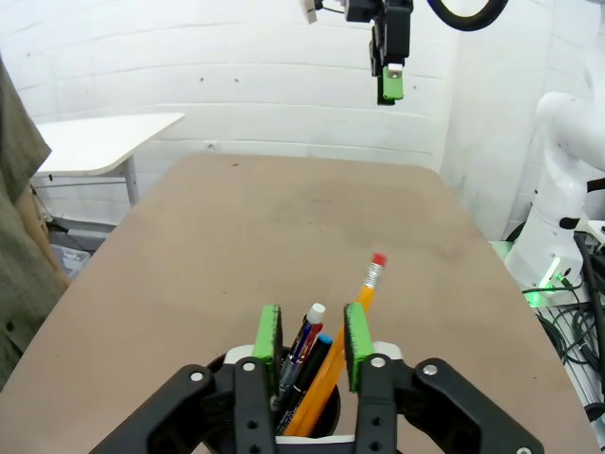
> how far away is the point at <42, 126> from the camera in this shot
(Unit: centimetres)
105.9 centimetres
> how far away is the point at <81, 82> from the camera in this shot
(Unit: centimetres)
139.2 centimetres
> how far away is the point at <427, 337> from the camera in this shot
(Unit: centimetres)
32.9 centimetres
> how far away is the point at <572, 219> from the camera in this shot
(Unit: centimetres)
51.6 centimetres
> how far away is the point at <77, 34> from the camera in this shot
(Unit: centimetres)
125.1 centimetres
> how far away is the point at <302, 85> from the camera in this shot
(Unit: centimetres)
143.9 centimetres
